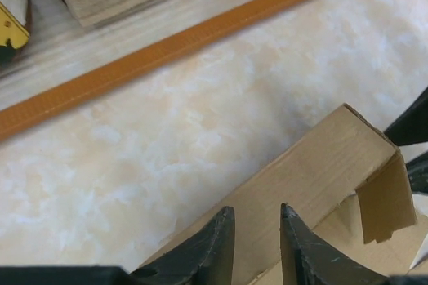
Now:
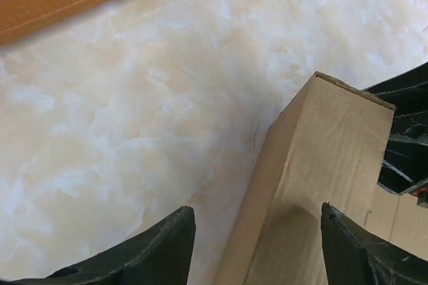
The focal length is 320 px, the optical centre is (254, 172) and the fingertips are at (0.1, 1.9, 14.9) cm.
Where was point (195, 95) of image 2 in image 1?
[222, 131]
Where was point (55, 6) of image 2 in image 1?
[125, 72]
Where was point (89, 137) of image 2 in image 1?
[142, 162]
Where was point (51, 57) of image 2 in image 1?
[121, 106]
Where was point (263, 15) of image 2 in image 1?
[281, 69]
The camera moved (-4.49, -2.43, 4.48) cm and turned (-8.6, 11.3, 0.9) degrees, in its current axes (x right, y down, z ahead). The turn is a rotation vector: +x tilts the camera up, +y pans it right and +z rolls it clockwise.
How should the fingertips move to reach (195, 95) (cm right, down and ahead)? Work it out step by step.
In image 1: (222, 131)
Lens distortion: small
Corrected for the turn = (222, 131) rotated by (8.6, -11.3, -0.9) degrees = (153, 79)
Disparity in x = 153 - 195 = -42 px
Pixels from centre = 153 - 254 = -101 px
Depth = (focal length * move right - pixels from centre * move ahead) / disparity = (320 * (-4.49) - (-101) * 4.48) / (-42) = (-1436.8 - (-452.48)) / (-42) = -984.32 / (-42) = 23.4 cm
Right of the camera = (x - centre x) * depth / focal length = (195 - 254) * 23.4 / 320 = -4.3 cm
Down from the camera = (y - centre y) * depth / focal length = (95 - 172) * 23.4 / 320 = -5.6 cm
From the fingertips = (right, down, depth) - fingertips = (-4.3, -5.6, 23.4) - (0.1, 1.9, 14.9) = (-4.4, -7.5, 8.5) cm
Would the fingertips close on that exact spot? no
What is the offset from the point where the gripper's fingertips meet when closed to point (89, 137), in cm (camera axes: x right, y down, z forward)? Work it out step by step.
In image 1: (142, 162)
Lens distortion: small
Corrected for the turn = (142, 162) rotated by (8.6, -11.3, -0.9) degrees = (61, 112)
Disparity in x = 61 - 89 = -28 px
Pixels from centre = 61 - 254 = -193 px
Depth = (focal length * move right - pixels from centre * move ahead) / disparity = (320 * (-4.49) - (-193) * 4.48) / (-28) = (-1436.8 - (-864.64)) / (-28) = -572.16 / (-28) = 20.4 cm
Right of the camera = (x - centre x) * depth / focal length = (89 - 254) * 20.4 / 320 = -10.5 cm
Down from the camera = (y - centre y) * depth / focal length = (137 - 172) * 20.4 / 320 = -2.2 cm
From the fingertips = (right, down, depth) - fingertips = (-10.5, -2.2, 20.4) - (0.1, 1.9, 14.9) = (-10.6, -4.1, 5.5) cm
Would the fingertips close on that exact spot? no
